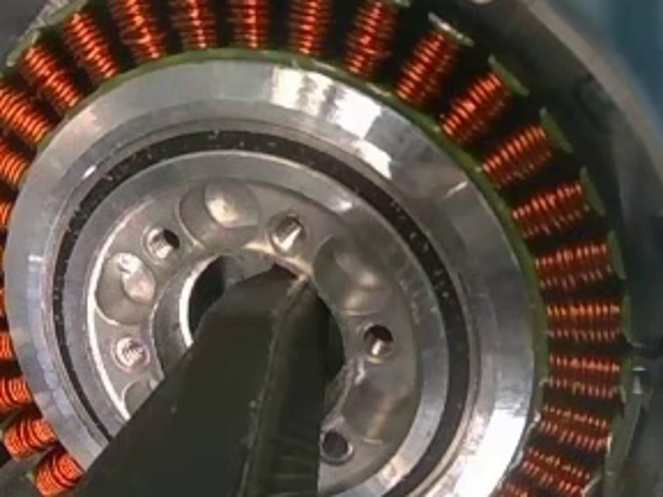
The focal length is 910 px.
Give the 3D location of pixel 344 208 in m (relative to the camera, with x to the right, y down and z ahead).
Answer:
(0.001, -0.004, 0.094)

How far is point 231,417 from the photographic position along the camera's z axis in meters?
0.071

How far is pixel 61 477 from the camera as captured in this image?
11.8cm

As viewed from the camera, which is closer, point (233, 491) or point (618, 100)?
point (233, 491)

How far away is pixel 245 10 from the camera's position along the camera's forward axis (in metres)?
0.094

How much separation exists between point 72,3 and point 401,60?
3.6 cm

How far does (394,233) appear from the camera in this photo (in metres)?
0.093

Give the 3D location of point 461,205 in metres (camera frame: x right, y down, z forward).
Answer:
(0.013, -0.004, 0.091)

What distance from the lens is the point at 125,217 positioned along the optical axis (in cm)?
10.2

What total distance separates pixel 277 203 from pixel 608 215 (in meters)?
0.034

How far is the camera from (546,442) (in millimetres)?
99

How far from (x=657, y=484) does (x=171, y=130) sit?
6.3 centimetres

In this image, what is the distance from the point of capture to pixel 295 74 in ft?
0.298

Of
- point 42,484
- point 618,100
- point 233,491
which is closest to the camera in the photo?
point 233,491

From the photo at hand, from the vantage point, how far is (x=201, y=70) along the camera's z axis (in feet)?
0.308

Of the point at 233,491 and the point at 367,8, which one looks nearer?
the point at 233,491

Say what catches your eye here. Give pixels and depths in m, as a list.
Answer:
- motor housing [288, 235]: 0.097 m

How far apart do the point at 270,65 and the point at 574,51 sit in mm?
30
